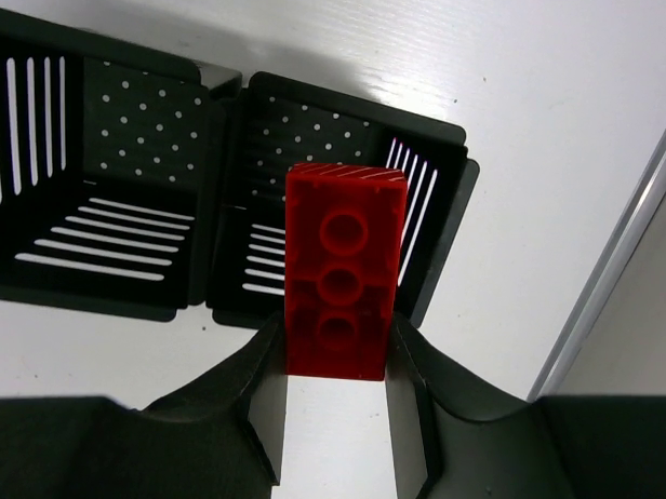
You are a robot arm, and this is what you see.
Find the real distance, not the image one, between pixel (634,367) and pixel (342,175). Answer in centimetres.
33.9 centimetres
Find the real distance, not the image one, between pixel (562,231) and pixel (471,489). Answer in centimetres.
26.7 centimetres
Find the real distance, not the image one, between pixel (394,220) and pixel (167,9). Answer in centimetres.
16.7 centimetres
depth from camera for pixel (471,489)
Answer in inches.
2.4 inches
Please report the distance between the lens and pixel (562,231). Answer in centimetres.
28.5 centimetres
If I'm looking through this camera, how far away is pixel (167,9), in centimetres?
20.4 centimetres
